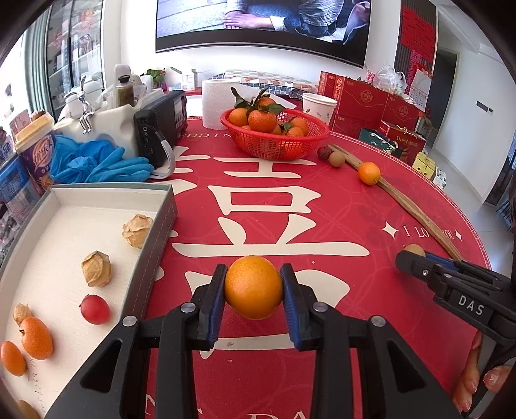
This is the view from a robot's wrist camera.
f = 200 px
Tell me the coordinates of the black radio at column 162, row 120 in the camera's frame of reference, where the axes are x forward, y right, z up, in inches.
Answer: (8.9, -4.9, 5.4)
